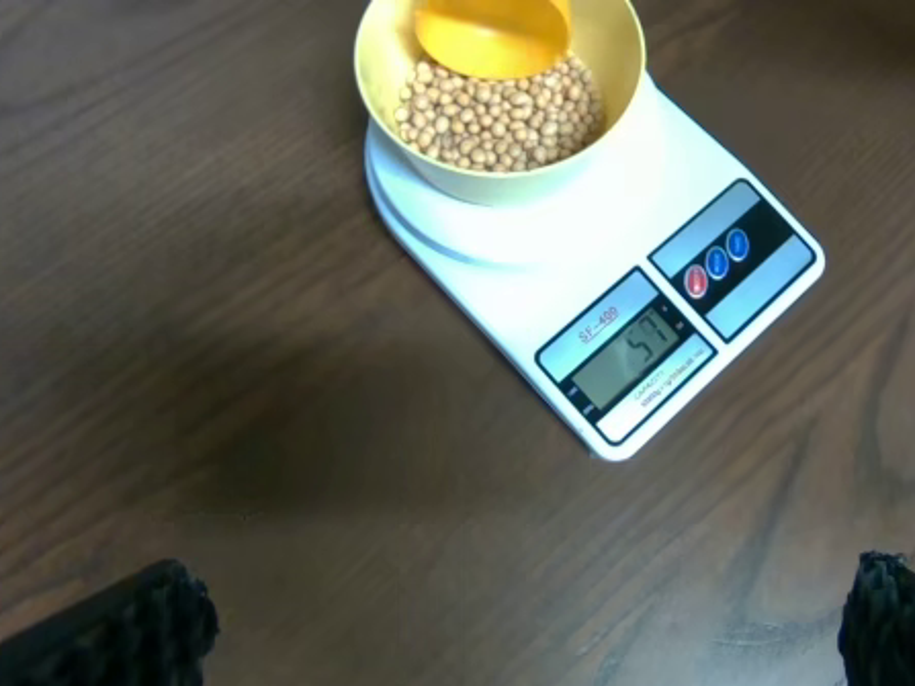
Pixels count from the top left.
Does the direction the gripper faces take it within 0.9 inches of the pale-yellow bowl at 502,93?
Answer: no
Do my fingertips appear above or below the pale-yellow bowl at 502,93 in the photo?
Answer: In the photo, the fingertips are below the pale-yellow bowl at 502,93.
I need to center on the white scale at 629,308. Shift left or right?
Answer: For the white scale at 629,308, it's right.
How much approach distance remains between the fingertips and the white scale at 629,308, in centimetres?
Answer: Roughly 21.7 centimetres ahead of the tips.
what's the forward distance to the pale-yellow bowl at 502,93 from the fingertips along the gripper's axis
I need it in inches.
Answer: Around 10.2 inches forward.
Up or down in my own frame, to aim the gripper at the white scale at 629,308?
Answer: Move the gripper down.
